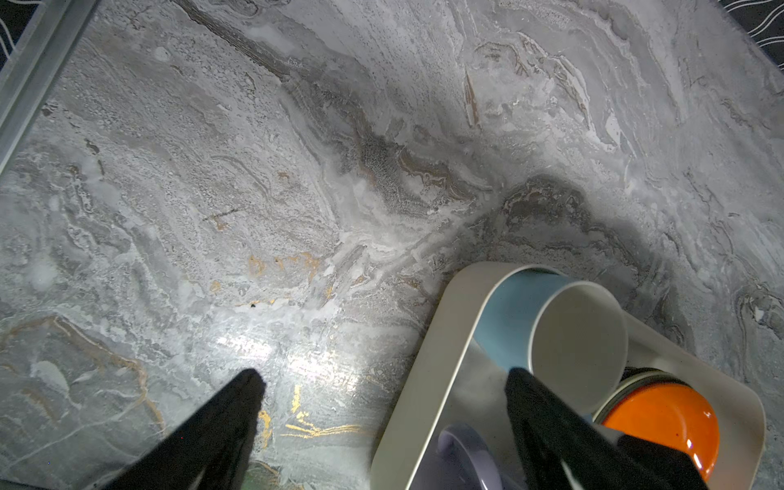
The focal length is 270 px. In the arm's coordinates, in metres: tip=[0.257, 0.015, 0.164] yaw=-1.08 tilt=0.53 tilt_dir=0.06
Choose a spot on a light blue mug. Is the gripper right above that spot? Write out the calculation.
Light blue mug: pixel (509, 313)
Spot straight below the gripper: (341, 291)
Offset right in the image ≈ 0.106 m
Offset up in the image ≈ -0.002 m
Image right, in the arm's axes = (cos(yaw), sin(yaw)) = (cos(-1.08), sin(-1.08)) = (0.471, -0.882)
Image up, in the arm's axes = (-sin(yaw), cos(yaw)) = (0.882, 0.471)
Move = offset right * image right + offset up * image up = 0.106 * (0.471, -0.882) + (-0.002) * (0.882, 0.471) = (0.048, -0.094) m
New position = tip + move = (0.257, 0.015) + (0.048, -0.094) = (0.305, -0.079) m
Length of the move = sqrt(0.048^2 + (-0.094)^2) = 0.106 m
Lined up (within 0.02 m)? 0.106 >= 0.02, so no
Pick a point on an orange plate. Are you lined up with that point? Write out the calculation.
Orange plate: pixel (666, 424)
Spot straight below the gripper: (341, 291)
Offset right in the image ≈ 0.337 m
Offset up in the image ≈ -0.143 m
Image right, in the arm's axes = (cos(yaw), sin(yaw)) = (cos(-1.08), sin(-1.08)) = (0.471, -0.882)
Image up, in the arm's axes = (-sin(yaw), cos(yaw)) = (0.882, 0.471)
Move = offset right * image right + offset up * image up = 0.337 * (0.471, -0.882) + (-0.143) * (0.882, 0.471) = (0.033, -0.365) m
New position = tip + move = (0.257, 0.015) + (0.033, -0.365) = (0.290, -0.350) m
Length of the move = sqrt(0.033^2 + (-0.365)^2) = 0.366 m
Lined up (within 0.02 m)? 0.366 >= 0.02, so no
